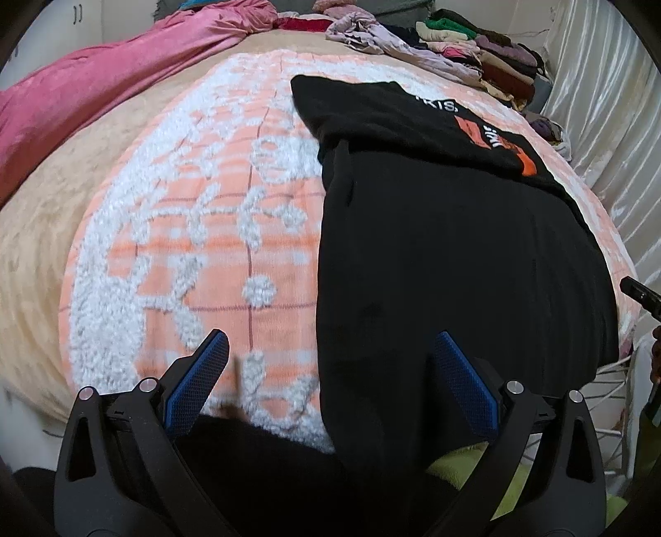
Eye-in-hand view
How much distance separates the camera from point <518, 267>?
About 16.2 cm from the camera.
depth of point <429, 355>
It's 11.8 cm away.
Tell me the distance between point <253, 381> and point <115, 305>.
Around 9.5 cm, point to point.
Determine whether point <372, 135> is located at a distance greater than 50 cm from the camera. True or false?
false
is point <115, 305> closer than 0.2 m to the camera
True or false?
true
